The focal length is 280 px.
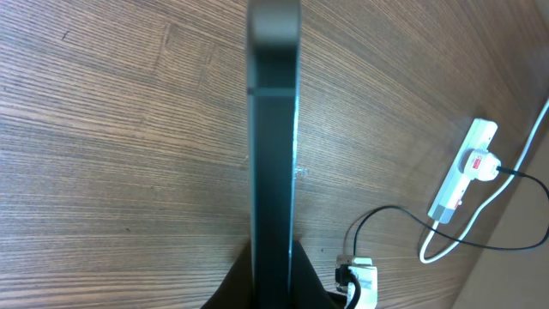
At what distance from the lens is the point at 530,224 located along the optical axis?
71.7cm

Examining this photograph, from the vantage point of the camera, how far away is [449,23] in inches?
15.11

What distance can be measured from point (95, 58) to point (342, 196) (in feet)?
1.039

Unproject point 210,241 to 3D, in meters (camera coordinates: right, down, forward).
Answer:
(-0.069, 0.092, 0.296)

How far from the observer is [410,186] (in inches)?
18.50

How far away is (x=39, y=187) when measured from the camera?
203 millimetres

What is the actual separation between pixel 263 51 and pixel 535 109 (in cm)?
85.4

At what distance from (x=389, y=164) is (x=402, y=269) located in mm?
276

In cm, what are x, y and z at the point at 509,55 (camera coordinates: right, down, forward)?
(42.3, -18.1, 49.6)

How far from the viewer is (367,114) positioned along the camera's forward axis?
35.7cm

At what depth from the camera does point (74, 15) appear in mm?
183

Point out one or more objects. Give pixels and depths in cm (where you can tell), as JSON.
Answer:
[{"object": "phone", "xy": [274, 147], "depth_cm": 5.3}, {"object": "charger cable", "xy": [389, 207]}, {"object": "socket", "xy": [464, 167], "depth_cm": 49.5}]

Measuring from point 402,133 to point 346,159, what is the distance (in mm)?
111

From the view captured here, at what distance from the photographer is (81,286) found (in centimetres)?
24.2

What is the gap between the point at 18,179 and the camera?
195mm

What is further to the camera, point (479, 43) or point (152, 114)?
point (479, 43)

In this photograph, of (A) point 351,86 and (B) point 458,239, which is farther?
(B) point 458,239

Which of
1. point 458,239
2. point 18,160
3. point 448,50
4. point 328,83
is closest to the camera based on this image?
point 18,160
